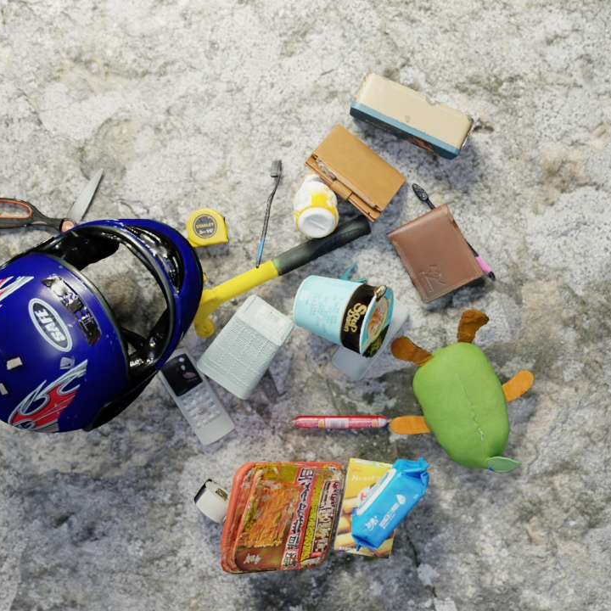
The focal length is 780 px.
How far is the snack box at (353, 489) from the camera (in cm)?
118.5
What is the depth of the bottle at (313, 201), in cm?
111.2
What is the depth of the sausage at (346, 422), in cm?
118.0
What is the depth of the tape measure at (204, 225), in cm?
114.7
